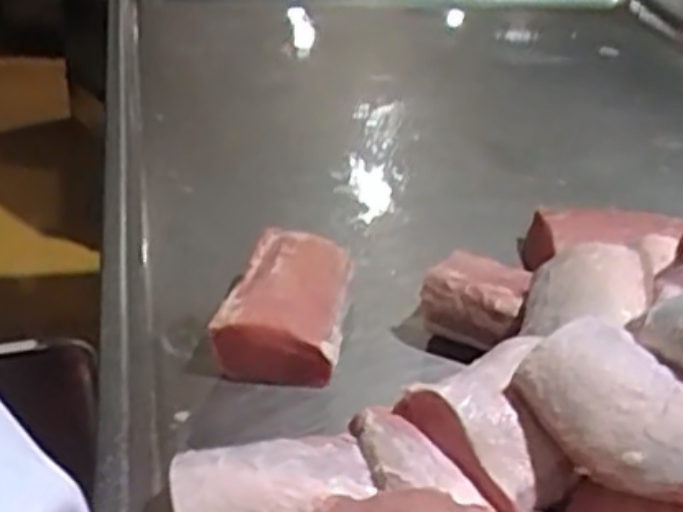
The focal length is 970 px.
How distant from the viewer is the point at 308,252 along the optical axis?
3.269ft

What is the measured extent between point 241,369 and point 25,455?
56.7 centimetres

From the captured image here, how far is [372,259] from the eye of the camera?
1.172 meters

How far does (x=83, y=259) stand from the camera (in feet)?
9.450

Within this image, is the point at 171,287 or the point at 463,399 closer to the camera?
the point at 463,399

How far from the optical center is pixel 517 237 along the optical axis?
121.9 cm

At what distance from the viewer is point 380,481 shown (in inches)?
28.00

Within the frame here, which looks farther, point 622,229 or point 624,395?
point 622,229

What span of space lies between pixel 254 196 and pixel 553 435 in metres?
0.736

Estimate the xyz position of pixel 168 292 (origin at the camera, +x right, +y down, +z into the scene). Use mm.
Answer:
(-222, 47, 1258)

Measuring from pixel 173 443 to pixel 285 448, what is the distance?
14.8 cm

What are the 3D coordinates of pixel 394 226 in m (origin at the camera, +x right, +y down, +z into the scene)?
(0.064, -0.036, 1.175)

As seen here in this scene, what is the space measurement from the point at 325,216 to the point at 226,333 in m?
0.369

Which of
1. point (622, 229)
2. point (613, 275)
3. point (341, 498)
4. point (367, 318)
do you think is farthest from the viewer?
point (622, 229)

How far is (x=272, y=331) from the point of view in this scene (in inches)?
34.78

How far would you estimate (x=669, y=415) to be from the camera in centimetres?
68.4

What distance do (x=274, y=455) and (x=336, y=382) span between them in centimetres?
18.9

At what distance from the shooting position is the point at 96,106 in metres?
2.436

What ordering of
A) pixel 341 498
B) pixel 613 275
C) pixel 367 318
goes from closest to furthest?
1. pixel 341 498
2. pixel 613 275
3. pixel 367 318

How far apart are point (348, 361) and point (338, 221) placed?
30.2 centimetres

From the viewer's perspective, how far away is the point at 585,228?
118.8 cm

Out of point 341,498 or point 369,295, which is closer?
point 341,498

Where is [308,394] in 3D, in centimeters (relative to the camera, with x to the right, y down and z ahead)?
(-3.1, 12.9, 90.4)
